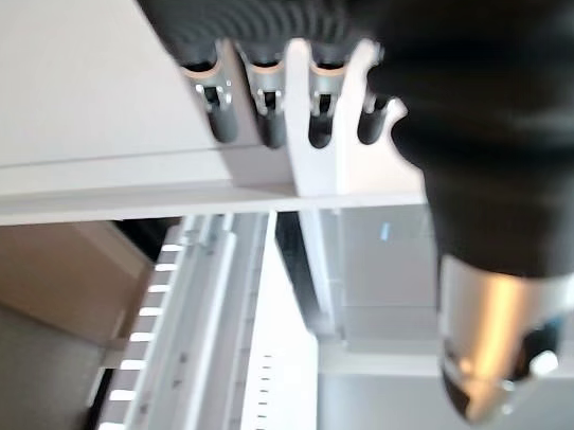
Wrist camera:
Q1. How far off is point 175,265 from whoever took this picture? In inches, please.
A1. 16.1 in or so.

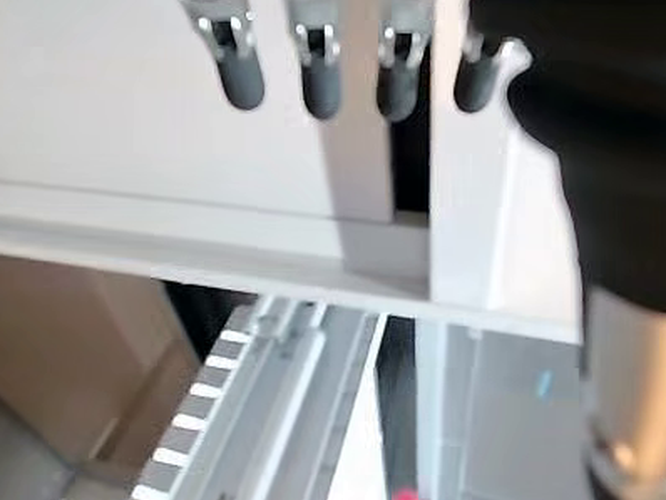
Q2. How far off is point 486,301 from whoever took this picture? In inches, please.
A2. 14.3 in or so.

